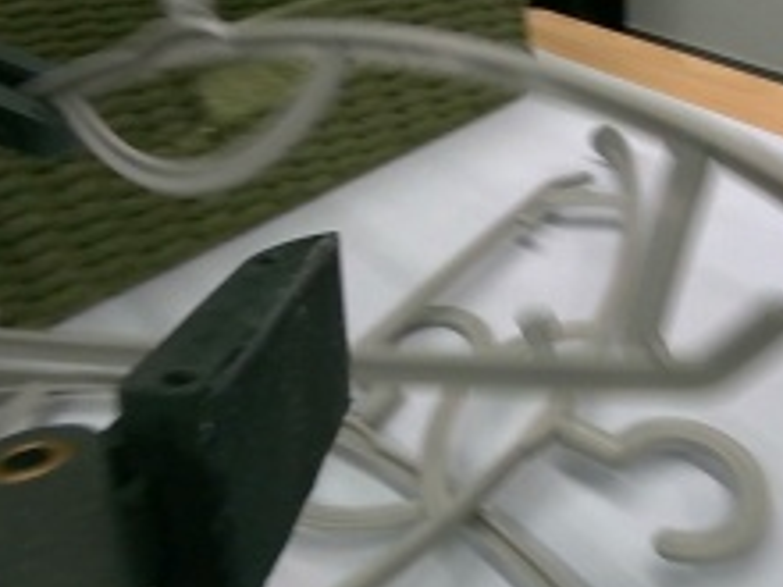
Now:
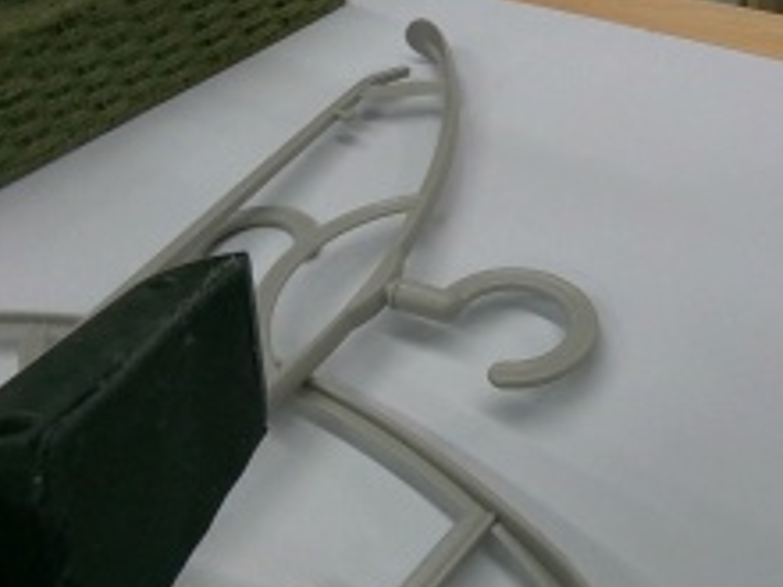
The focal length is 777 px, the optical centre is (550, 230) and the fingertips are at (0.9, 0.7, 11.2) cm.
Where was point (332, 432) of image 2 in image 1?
[494, 568]
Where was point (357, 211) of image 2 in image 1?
[534, 329]
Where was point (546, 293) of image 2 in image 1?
[716, 453]
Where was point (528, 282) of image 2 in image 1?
[699, 439]
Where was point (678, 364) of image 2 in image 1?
out of view
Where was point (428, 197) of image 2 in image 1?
[604, 326]
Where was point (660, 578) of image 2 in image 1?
out of view
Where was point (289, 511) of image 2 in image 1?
out of view
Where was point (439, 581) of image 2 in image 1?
out of view
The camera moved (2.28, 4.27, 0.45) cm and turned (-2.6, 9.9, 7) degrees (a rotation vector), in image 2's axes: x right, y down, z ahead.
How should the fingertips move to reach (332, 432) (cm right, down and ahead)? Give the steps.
Same point in image 1: (494, 568)
Lens distortion: small
Without the rotation = (494, 568) rotated by (2.6, -9.9, -7) degrees = (399, 547)
Disparity in y = 547 − 432 = 115 px
Pixels from centre = 547 − 230 = 317 px
Depth = (focal length × move down − pixels from centre × move ahead) ÷ disparity = (777 × 4.27 − 317 × 0.45) ÷ 115 = (3317.79 − 142.65) ÷ 115 = 3175.14 ÷ 115 = 27.6 cm
Right of the camera = (x − centre x) × depth ÷ focal length = (332 − 550) × 27.6 ÷ 777 = -7.7 cm
Down from the camera = (y − centre y) × depth ÷ focal length = (432 − 230) × 27.6 ÷ 777 = 7.2 cm
From the fingertips = (right, down, depth) − fingertips = (-7.7, 7.2, 27.6) − (0.9, 0.7, 11.2) = (-8.6, 6.5, 16.4) cm
Between the fingers? no
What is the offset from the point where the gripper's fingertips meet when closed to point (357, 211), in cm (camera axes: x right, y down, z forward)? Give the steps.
Same point in image 1: (534, 329)
Lens distortion: small
Without the rotation = (534, 329) rotated by (2.6, -9.9, -7) degrees = (409, 304)
Disparity in y = 304 − 211 = 93 px
Pixels from centre = 304 − 230 = 74 px
Depth = (focal length × move down − pixels from centre × move ahead) ÷ disparity = (777 × 4.27 − 74 × 0.45) ÷ 93 = (3317.79 − 33.3) ÷ 93 = 3284.49 ÷ 93 = 35.3 cm
Right of the camera = (x − centre x) × depth ÷ focal length = (357 − 550) × 35.3 ÷ 777 = -8.8 cm
Down from the camera = (y − centre y) × depth ÷ focal length = (211 − 230) × 35.3 ÷ 777 = -0.9 cm
From the fingertips = (right, down, depth) − fingertips = (-8.8, -0.9, 35.3) − (0.9, 0.7, 11.2) = (-9.7, -1.6, 24.1) cm
Between the fingers? no
